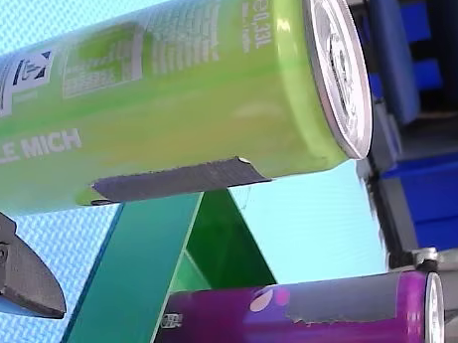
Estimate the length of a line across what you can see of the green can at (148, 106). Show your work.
Physical size ~ 5.2 cm
Edges: (125, 16), (171, 194)
Size in pixels = sqrt((171 - 125)**2 + (194 - 16)**2) = 184 px
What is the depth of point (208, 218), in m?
0.353
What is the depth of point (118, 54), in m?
0.181
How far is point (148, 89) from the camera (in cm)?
17.4
